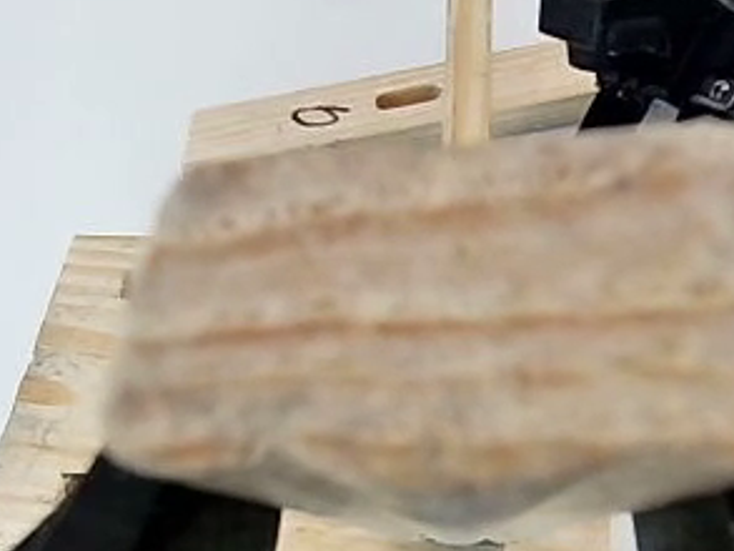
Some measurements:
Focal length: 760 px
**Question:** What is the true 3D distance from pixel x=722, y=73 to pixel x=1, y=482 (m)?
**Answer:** 0.317 m

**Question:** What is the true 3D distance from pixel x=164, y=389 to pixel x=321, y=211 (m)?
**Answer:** 0.020 m

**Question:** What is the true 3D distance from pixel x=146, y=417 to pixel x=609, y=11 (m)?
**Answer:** 0.216 m

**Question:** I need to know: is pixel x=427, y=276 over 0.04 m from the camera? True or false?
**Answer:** true

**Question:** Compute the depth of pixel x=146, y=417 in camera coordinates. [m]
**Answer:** 0.063 m

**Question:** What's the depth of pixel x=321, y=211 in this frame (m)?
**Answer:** 0.068 m

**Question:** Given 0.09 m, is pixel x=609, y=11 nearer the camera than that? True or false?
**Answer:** false

